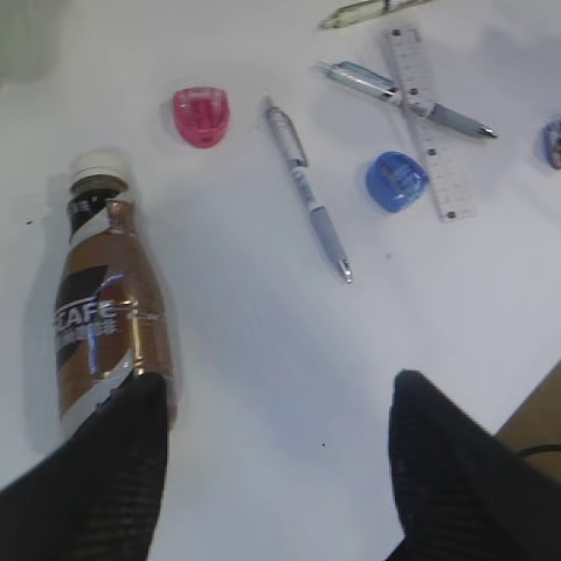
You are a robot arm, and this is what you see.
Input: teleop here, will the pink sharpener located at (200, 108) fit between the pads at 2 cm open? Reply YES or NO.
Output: NO.
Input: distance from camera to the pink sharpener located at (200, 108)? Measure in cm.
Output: 38.8 cm.
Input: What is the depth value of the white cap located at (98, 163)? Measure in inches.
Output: 13.2 in.
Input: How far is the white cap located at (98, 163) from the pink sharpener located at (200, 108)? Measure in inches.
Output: 3.4 in.
